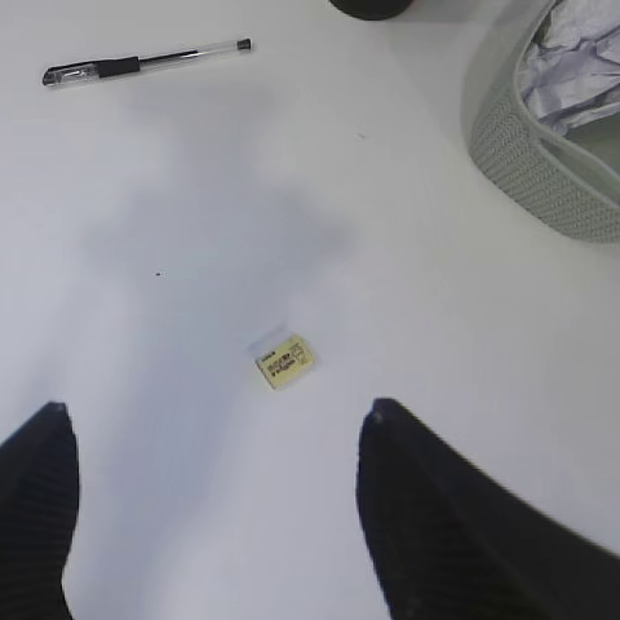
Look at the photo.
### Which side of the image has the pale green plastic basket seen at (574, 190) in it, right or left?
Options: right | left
right

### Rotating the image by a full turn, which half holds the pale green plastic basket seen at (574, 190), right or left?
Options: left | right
right

